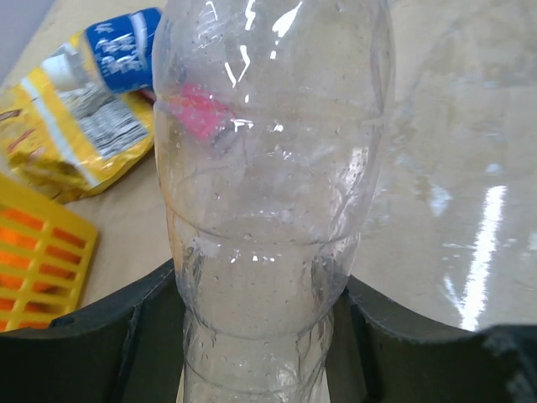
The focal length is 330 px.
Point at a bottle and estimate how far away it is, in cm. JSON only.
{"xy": [111, 60], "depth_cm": 28.1}
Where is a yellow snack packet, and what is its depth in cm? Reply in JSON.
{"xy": [70, 142], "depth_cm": 31.2}
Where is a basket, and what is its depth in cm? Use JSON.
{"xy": [47, 243], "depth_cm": 25.3}
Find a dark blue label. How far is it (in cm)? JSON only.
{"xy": [120, 41], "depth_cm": 28.1}
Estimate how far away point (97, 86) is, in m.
0.304
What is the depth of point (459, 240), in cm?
23.8
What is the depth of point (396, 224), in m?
0.253
